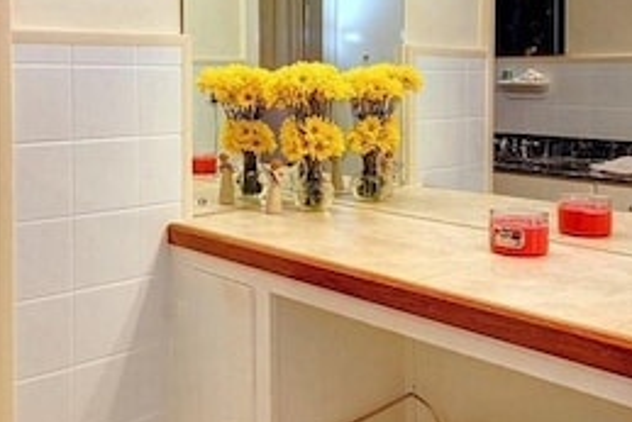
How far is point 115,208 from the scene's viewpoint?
1.50 m

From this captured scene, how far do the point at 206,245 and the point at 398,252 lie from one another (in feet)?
1.33

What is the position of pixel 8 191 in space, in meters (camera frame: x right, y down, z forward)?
(-0.58, -0.04, 1.34)

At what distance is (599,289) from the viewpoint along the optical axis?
1.13 m

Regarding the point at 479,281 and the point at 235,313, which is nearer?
the point at 479,281

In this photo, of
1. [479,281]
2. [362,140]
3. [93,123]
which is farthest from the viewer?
[362,140]

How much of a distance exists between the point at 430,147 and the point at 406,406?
59 cm

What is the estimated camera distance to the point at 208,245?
4.91ft

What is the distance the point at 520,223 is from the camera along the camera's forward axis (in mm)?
1329

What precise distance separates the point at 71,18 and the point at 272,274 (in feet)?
2.10

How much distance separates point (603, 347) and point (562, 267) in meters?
0.33

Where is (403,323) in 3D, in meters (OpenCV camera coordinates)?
(0.13, 0.16, 1.17)

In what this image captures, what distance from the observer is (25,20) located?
132cm

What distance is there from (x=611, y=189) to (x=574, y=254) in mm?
223

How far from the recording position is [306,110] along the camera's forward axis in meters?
1.77

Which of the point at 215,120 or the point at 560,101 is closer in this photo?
the point at 560,101

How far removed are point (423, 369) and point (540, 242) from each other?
0.53 metres

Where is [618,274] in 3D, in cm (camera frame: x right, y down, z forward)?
(47, 9, 121)

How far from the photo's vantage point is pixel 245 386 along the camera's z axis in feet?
4.82

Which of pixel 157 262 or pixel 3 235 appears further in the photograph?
pixel 157 262

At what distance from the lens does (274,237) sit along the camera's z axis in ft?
4.78

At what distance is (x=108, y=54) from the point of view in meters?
1.44

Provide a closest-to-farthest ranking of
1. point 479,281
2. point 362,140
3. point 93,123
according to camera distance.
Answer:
point 479,281
point 93,123
point 362,140
